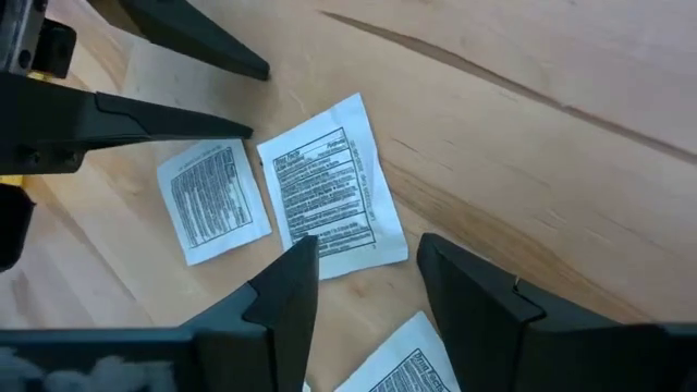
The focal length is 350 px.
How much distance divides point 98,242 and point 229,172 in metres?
0.105

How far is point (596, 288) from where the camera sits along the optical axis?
7.7 centimetres

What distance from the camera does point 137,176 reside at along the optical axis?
6.42 inches

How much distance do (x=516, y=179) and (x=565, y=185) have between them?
0.010 meters

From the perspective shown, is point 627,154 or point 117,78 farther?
point 117,78

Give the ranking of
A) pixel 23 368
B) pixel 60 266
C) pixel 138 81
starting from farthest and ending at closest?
pixel 60 266
pixel 138 81
pixel 23 368

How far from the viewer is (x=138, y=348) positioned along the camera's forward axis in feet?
0.109

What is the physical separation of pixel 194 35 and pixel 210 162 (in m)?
0.045

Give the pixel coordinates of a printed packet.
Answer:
(326, 196)

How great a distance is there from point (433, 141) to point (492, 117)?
1.5 centimetres

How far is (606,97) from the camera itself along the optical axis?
0.073 meters

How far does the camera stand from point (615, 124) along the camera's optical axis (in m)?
0.073

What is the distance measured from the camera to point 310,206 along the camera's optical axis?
11.4 cm

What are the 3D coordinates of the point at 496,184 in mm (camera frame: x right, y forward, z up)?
(36, 85, 3)

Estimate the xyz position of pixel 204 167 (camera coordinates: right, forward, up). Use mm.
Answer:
(-56, 140, 11)

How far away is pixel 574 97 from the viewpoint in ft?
0.250

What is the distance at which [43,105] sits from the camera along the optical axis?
111mm

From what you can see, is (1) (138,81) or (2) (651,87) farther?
(1) (138,81)
